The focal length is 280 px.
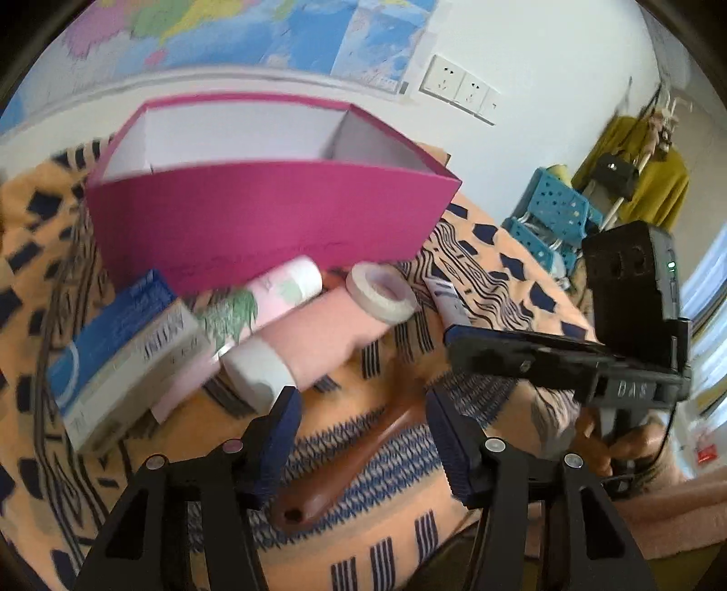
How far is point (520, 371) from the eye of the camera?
0.381ft

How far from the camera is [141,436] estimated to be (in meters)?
0.112

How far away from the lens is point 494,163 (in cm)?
61.6

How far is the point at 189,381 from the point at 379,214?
0.604 ft

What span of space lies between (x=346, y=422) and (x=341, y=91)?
1.553 feet

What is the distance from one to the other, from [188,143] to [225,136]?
2.01 inches

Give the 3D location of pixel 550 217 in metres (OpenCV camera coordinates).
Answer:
(0.614, -0.340, 0.728)

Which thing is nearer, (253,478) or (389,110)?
(253,478)

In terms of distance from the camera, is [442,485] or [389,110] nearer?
[442,485]

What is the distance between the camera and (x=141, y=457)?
10.5 cm

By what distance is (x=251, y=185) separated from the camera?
0.140 meters

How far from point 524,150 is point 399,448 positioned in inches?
33.67

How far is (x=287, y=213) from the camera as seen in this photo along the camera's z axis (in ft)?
0.563

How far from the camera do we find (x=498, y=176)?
2.180ft

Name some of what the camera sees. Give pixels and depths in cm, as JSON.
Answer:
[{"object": "brown wooden brush handle", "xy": [358, 459], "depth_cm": 14.4}, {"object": "small white tube", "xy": [448, 298], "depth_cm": 25.5}]

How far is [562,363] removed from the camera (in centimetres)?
10.1

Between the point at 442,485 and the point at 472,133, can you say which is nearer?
the point at 442,485

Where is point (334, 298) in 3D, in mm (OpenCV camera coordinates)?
(-22, -16, 197)
